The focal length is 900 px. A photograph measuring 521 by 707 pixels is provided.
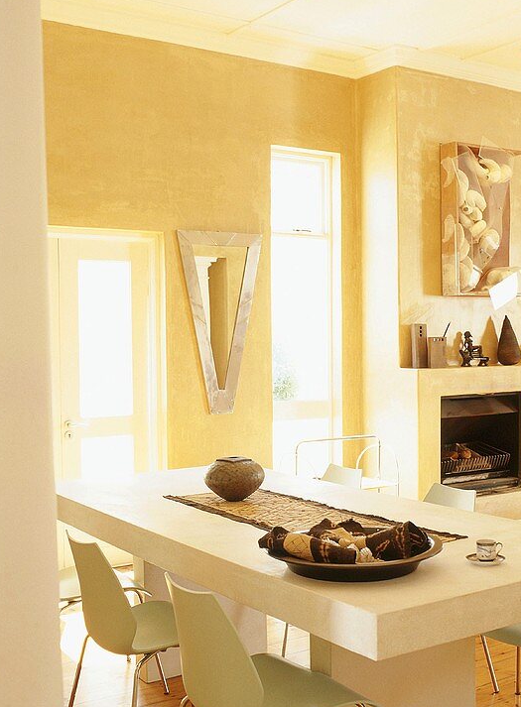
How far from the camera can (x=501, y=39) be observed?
18.8 ft

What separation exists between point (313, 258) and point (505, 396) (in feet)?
5.88

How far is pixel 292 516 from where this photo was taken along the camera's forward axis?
3.21 meters

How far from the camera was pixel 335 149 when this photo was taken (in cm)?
621

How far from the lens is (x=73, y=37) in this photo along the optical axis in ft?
16.8

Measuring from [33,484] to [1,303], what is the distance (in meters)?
0.35

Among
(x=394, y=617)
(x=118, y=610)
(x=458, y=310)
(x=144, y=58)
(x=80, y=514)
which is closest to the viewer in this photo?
(x=394, y=617)

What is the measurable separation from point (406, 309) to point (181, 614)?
397 centimetres

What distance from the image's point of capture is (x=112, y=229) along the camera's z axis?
5296 mm

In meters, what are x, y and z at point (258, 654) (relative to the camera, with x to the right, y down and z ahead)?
(-0.01, 0.93, 2.77)

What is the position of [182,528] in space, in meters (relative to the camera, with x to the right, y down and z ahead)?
(-0.26, 0.59, 3.05)

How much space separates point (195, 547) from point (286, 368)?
3.49 metres

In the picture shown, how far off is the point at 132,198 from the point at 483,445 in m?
3.19

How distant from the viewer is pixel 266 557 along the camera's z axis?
2.65m

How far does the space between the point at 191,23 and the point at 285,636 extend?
3.60m

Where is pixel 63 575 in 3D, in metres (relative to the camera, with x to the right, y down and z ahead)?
(-0.82, 0.93, 3.77)

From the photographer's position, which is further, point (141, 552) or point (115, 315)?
point (115, 315)

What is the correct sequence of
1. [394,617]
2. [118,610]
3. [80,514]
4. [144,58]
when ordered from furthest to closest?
[144,58], [80,514], [118,610], [394,617]

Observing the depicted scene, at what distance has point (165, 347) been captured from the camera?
5491 mm

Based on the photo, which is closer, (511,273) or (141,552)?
(141,552)

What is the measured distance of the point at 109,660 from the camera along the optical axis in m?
4.07

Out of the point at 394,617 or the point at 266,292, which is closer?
the point at 394,617

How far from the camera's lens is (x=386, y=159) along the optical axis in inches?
238
